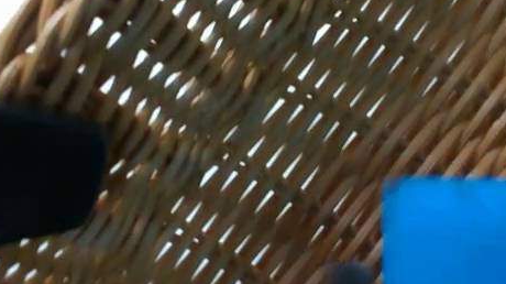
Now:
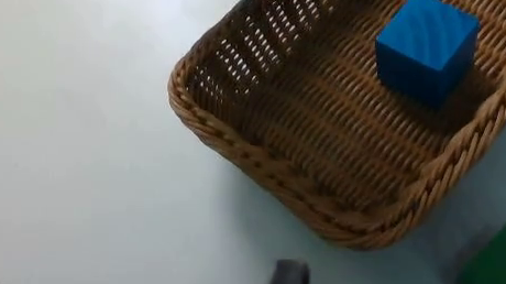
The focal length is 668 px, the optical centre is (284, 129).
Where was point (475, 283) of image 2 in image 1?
out of view
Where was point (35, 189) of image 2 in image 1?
out of view
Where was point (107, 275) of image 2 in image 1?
out of view
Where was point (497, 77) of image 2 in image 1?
out of view
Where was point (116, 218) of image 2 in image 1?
out of view
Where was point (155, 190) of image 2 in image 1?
out of view
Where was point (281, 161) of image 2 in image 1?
out of view
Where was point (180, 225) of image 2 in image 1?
out of view
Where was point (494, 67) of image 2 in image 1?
out of view
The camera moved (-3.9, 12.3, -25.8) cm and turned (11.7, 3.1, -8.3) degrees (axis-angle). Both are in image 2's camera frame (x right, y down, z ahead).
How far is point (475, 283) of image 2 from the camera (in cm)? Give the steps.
Same point in image 1: out of view, so can't triangulate
Estimated depth ~ 37.4 cm
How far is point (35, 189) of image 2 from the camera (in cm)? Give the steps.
Same point in image 1: out of view, so can't triangulate
Estimated depth ~ 50.6 cm
